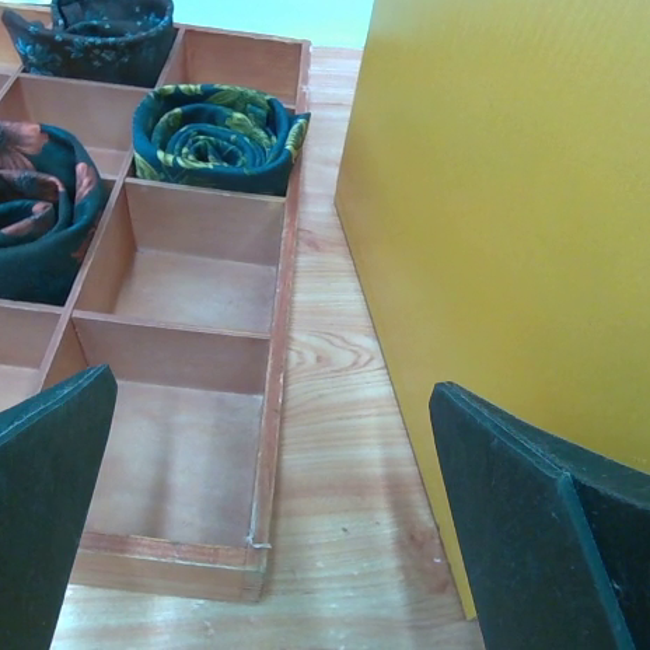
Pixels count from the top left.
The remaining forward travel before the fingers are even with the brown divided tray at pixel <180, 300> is 11 cm.
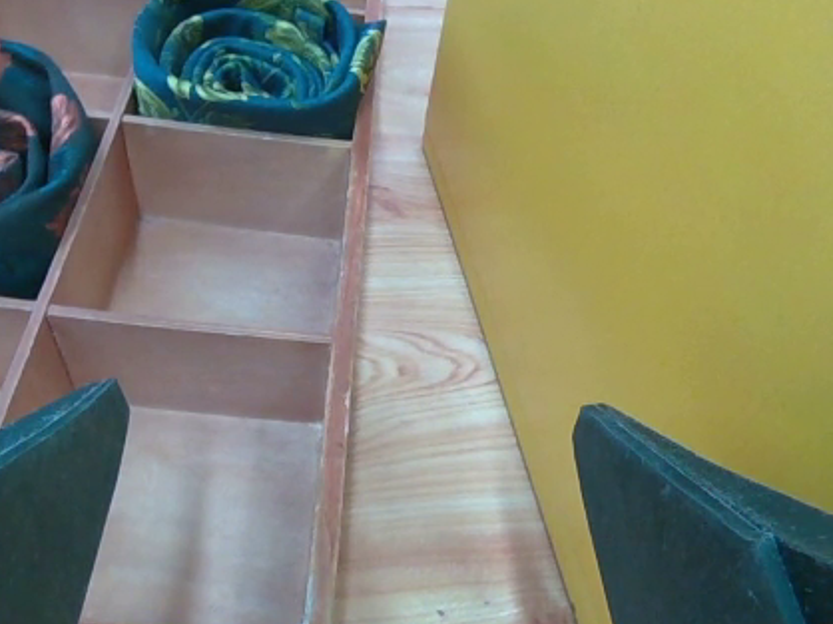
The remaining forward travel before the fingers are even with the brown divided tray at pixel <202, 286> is 11 cm.
